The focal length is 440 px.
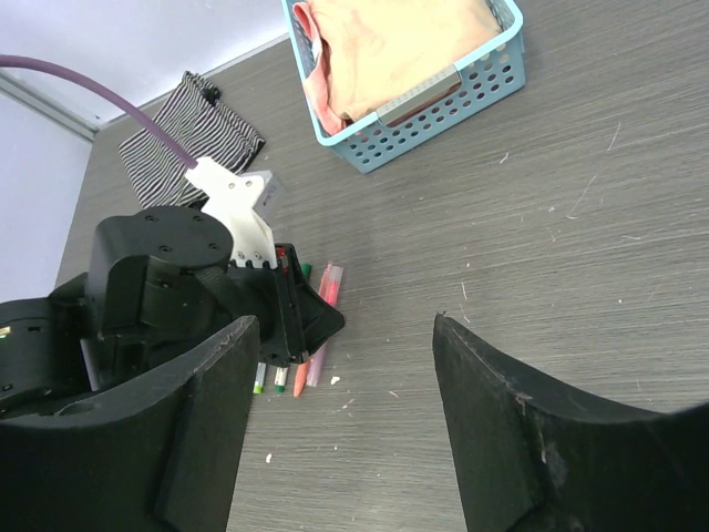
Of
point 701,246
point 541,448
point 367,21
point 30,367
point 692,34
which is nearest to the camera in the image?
point 541,448

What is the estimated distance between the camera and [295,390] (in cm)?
44.3

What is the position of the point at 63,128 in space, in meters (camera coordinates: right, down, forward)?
(-0.580, -0.291, 0.876)

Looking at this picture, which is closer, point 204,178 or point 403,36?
point 204,178

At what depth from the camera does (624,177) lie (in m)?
0.359

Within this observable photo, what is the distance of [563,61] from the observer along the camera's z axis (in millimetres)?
420

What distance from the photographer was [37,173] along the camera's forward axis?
82.0 cm

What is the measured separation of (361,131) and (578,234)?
0.708 feet

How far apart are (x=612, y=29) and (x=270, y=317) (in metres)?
0.412

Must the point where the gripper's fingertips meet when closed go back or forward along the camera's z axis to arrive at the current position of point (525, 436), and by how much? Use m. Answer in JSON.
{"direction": "back", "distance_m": 0.078}

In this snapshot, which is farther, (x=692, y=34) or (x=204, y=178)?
(x=692, y=34)

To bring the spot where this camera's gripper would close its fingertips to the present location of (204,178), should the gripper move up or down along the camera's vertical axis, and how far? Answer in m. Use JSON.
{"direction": "up", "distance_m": 0.087}

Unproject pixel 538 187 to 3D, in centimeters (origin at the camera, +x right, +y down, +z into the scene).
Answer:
(17.2, -7.5, 39.2)

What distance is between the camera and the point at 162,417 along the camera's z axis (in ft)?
0.248

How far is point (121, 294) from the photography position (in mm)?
224

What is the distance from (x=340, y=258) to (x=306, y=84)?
0.186 metres

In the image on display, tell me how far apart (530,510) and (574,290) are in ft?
1.051

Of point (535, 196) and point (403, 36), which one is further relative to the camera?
point (403, 36)

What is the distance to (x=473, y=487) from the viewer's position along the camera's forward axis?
103 millimetres

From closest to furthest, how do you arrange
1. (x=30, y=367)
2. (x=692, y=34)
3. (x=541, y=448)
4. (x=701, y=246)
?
1. (x=541, y=448)
2. (x=30, y=367)
3. (x=701, y=246)
4. (x=692, y=34)

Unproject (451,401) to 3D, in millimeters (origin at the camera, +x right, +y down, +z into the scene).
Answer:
(29, 37, 124)

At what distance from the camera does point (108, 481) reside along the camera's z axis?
60 mm

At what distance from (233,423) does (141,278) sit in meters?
0.137

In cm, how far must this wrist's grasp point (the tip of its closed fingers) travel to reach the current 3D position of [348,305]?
30.3

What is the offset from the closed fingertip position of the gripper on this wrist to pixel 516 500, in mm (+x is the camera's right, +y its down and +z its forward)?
(32, 23, -73)

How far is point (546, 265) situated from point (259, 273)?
0.239 meters

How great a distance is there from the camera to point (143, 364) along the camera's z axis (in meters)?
0.258
